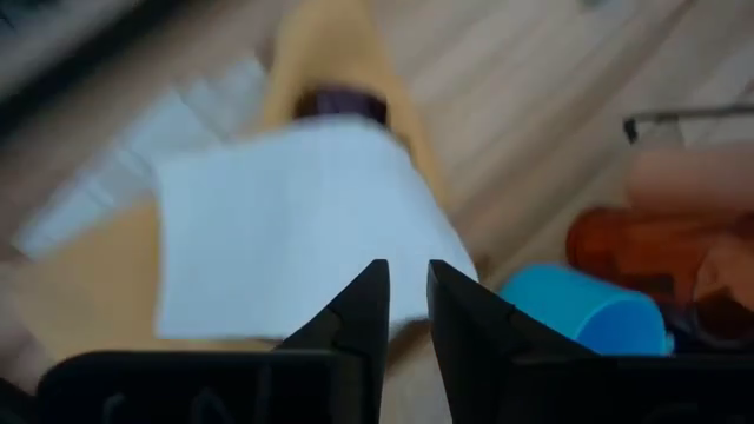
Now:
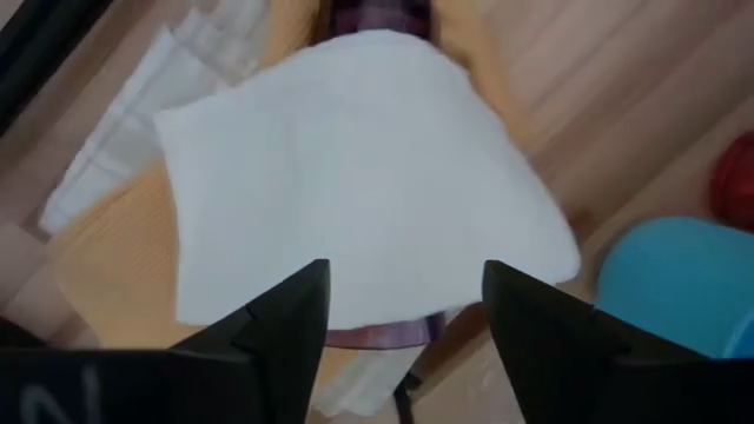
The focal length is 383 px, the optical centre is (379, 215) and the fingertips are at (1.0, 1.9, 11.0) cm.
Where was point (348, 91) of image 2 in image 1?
[328, 162]
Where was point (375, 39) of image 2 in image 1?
[349, 130]
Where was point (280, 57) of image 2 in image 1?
[271, 125]
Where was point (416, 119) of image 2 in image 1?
[374, 187]
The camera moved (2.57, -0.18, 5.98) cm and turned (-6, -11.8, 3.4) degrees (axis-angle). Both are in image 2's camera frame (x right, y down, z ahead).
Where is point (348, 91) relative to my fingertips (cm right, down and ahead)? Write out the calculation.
Same point in image 1: (328, 162)
Lens distortion: small
Without the rotation = (328, 162) rotated by (6, 11.8, -3.4) degrees = (403, 122)
Shift in x = 403 - 348 = 55 px
Pixels from centre = 403 - 379 = 24 px
Depth = (focal length * move right - pixels from centre * move ahead) / shift = (383 * 2.57 - 24 * 5.98) / 55 = (984.31 - 143.52) / 55 = 840.79 / 55 = 15.3 cm
Right of the camera = (x - centre x) * depth / focal length = (348 - 379) * 15.3 / 383 = -1.2 cm
Down from the camera = (y - centre y) * depth / focal length = (91 - 215) * 15.3 / 383 = -5.0 cm
Offset = (right, down, depth) - fingertips = (-1.2, -5.0, 15.3) - (1.0, 1.9, 11.0) = (-2.2, -6.9, 4.3) cm
Is that point where the fingertips would close? no
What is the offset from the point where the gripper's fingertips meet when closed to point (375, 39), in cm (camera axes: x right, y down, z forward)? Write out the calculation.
Same point in image 1: (349, 130)
Lens distortion: small
Without the rotation = (349, 130) rotated by (6, 11.8, -3.4) degrees = (422, 86)
Shift in x = 422 - 375 = 47 px
Pixels from centre = 422 - 379 = 43 px
Depth = (focal length * move right - pixels from centre * move ahead) / shift = (383 * 2.57 - 43 * 5.98) / 47 = (984.31 - 257.14) / 47 = 727.17 / 47 = 15.5 cm
Right of the camera = (x - centre x) * depth / focal length = (375 - 379) * 15.5 / 383 = -0.2 cm
Down from the camera = (y - centre y) * depth / focal length = (39 - 215) * 15.5 / 383 = -7.1 cm
Offset = (right, down, depth) - fingertips = (-0.2, -7.1, 15.5) - (1.0, 1.9, 11.0) = (-1.2, -9.0, 4.5) cm
Is that point where the fingertips would close? no
